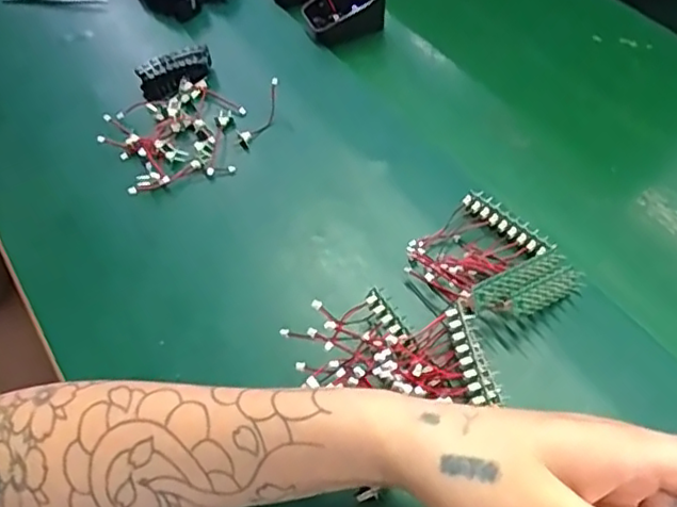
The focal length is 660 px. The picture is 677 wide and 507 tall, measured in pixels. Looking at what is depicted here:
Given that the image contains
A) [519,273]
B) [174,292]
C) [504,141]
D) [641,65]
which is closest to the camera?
[519,273]

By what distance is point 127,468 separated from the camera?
11.40 inches

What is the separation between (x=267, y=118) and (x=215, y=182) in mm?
69

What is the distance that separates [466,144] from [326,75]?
0.132 meters

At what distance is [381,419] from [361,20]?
404 mm

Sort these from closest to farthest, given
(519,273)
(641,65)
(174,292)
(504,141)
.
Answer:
(519,273) → (174,292) → (504,141) → (641,65)

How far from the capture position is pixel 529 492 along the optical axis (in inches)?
9.03

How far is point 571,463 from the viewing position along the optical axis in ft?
0.769

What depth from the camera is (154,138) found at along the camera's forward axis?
1.618 feet

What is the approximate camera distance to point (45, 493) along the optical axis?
29.2 cm

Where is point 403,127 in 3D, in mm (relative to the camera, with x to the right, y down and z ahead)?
(50, -97, 505)

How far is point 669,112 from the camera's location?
1.781 ft

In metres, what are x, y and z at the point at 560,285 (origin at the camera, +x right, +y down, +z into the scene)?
(0.131, 0.019, 0.389)

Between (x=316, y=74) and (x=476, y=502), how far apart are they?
0.389 meters

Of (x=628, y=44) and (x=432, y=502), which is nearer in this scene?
(x=432, y=502)

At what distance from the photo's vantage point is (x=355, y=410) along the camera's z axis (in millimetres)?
267

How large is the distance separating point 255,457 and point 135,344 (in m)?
0.193

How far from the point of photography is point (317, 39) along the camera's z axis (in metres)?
0.575

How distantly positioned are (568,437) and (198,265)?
0.941 feet

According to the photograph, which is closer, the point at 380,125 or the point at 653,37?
the point at 380,125

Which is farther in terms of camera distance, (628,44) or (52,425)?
(628,44)

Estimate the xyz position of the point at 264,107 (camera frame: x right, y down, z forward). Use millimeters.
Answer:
(-57, -114, 510)

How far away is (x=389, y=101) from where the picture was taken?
52.4 centimetres
